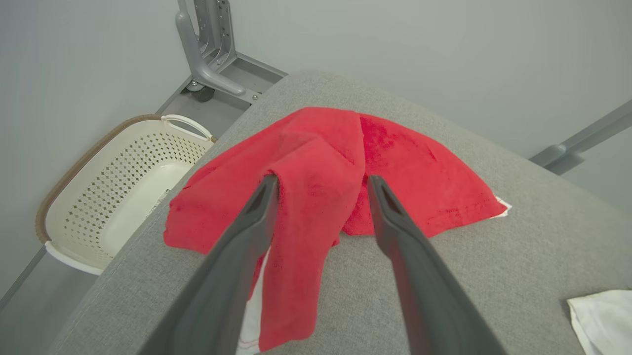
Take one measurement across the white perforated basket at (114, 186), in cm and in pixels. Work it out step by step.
Physical span: about 31.8 cm
Endpoints: (54, 257), (177, 115)
Span in the image = sqrt((177 - 54)^2 + (257 - 115)^2) = 188 px
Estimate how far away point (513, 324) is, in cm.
20.7
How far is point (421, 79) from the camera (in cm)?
56.9
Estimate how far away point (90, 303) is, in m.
0.178
